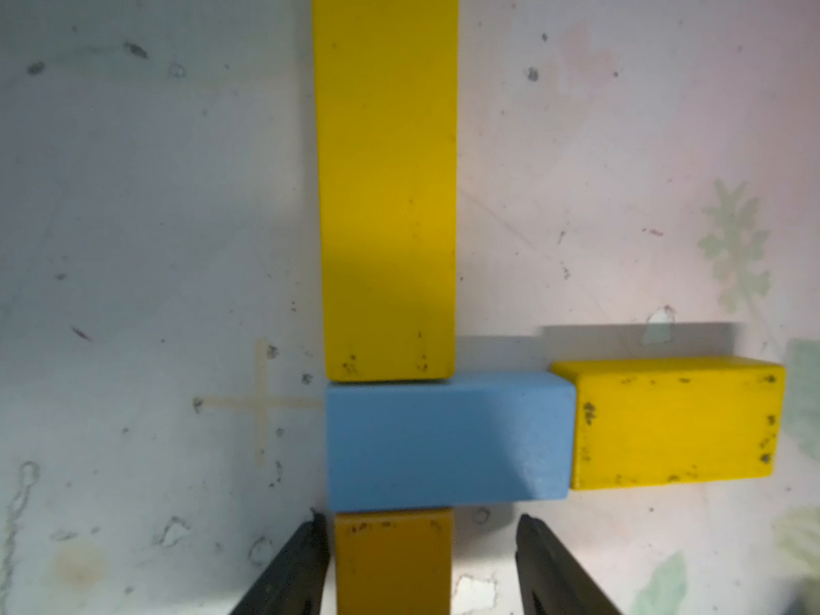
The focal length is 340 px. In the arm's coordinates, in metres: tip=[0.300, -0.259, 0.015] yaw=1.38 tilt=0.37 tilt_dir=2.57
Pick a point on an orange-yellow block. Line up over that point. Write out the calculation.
Orange-yellow block: at (392, 547)
Where the gripper would land: (422, 522)
Offset right in the picture ≈ -0.009 m
Offset up in the picture ≈ 0.003 m
Picture right, in the arm's axes = (cos(yaw), sin(yaw)) = (cos(1.38), sin(1.38)) = (0.190, 0.982)
Picture up, in the arm's axes = (-sin(yaw), cos(yaw)) = (-0.982, 0.190)
Move = offset right * picture right + offset up * picture up = -0.009 * (0.190, 0.982) + 0.003 * (-0.982, 0.190) = (-0.005, -0.008) m
Goal = tip + move = (0.300, -0.259) + (-0.005, -0.008) = (0.295, -0.267) m
Length of the move = sqrt((-0.005)^2 + (-0.008)^2) = 0.009 m
Already lined up (within 0.02 m)? 0.009 < 0.02, so yes
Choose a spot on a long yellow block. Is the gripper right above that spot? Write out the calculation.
Long yellow block: at (672, 419)
Where the gripper would land: (422, 522)
Offset right in the picture ≈ 0.062 m
Offset up in the picture ≈ 0.029 m
Picture right, in the arm's axes = (cos(yaw), sin(yaw)) = (cos(1.38), sin(1.38)) = (0.190, 0.982)
Picture up, in the arm's axes = (-sin(yaw), cos(yaw)) = (-0.982, 0.190)
Move = offset right * picture right + offset up * picture up = 0.062 * (0.190, 0.982) + 0.029 * (-0.982, 0.190) = (-0.017, 0.066) m
Goal = tip + move = (0.300, -0.259) + (-0.017, 0.066) = (0.283, -0.193) m
Length of the move = sqrt((-0.017)^2 + 0.066^2) = 0.068 m
Lined up (within 0.02 m)? 0.068 >= 0.02, so no
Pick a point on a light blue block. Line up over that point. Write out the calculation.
Light blue block: at (467, 438)
Where the gripper would land: (422, 522)
Offset right in the picture ≈ 0.009 m
Offset up in the picture ≈ 0.028 m
Picture right, in the arm's axes = (cos(yaw), sin(yaw)) = (cos(1.38), sin(1.38)) = (0.190, 0.982)
Picture up, in the arm's axes = (-sin(yaw), cos(yaw)) = (-0.982, 0.190)
Move = offset right * picture right + offset up * picture up = 0.009 * (0.190, 0.982) + 0.028 * (-0.982, 0.190) = (-0.026, 0.014) m
Goal = tip + move = (0.300, -0.259) + (-0.026, 0.014) = (0.274, -0.245) m
Length of the move = sqrt((-0.026)^2 + 0.014^2) = 0.030 m
Already lined up (within 0.02 m)? 0.030 >= 0.02, so no
